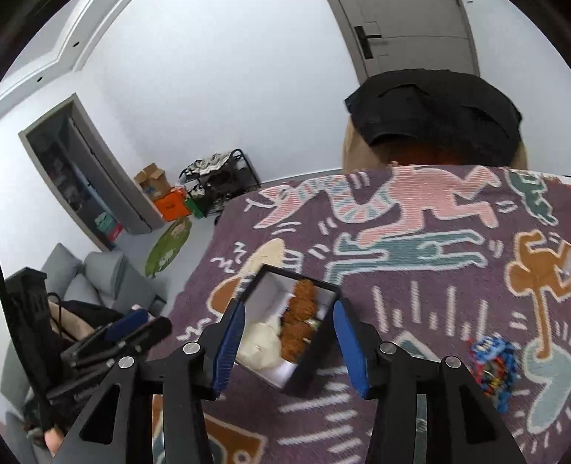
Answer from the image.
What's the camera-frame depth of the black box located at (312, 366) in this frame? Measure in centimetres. 19.8 cm.
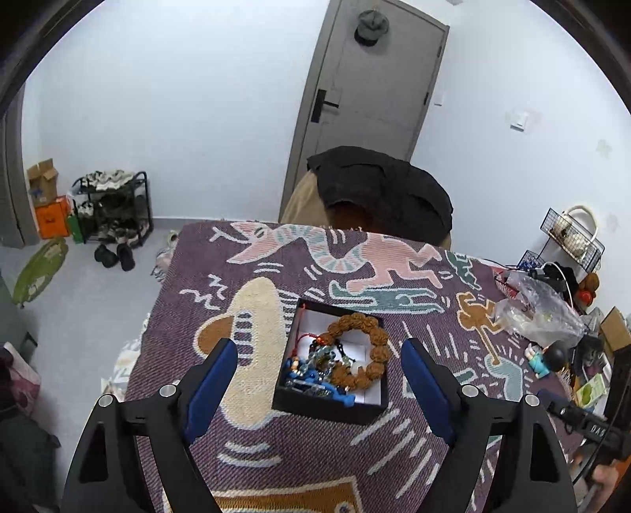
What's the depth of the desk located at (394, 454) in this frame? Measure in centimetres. 20.1 cm.
